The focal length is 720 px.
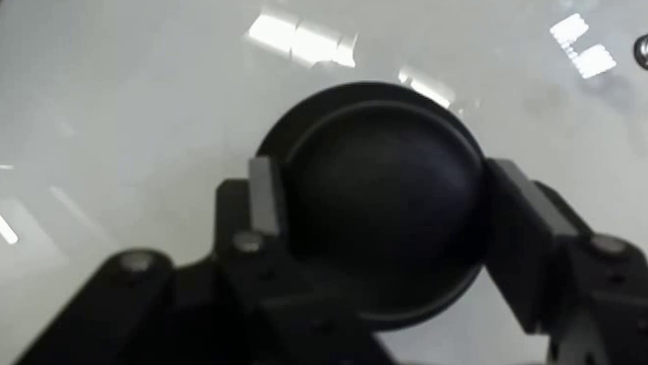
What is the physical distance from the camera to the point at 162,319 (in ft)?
0.366

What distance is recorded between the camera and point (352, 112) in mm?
166

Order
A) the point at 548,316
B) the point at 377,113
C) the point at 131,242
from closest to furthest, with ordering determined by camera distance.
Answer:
the point at 548,316, the point at 377,113, the point at 131,242

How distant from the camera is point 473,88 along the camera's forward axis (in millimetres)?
220

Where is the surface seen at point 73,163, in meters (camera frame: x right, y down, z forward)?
(-0.077, -0.006, 0.215)

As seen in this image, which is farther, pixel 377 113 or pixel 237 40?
pixel 237 40

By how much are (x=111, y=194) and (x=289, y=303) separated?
12.7 centimetres

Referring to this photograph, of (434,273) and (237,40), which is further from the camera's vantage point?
(237,40)

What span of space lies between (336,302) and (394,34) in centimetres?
13.1

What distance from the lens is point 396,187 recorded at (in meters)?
0.163

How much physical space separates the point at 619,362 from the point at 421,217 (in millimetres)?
68

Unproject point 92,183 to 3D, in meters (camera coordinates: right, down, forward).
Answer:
(-0.071, 0.001, 0.215)

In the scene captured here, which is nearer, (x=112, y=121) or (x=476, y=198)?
(x=476, y=198)

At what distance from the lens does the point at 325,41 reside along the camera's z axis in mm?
218

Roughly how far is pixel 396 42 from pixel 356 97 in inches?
2.22

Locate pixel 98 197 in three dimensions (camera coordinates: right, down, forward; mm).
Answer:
(-68, 5, 215)

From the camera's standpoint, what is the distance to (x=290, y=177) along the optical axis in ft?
0.540

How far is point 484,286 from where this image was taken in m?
0.219

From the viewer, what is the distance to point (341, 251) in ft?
0.532

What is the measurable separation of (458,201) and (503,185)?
0.40 inches

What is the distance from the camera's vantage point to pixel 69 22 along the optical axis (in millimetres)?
214

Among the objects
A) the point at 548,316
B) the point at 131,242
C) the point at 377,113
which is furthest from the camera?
the point at 131,242
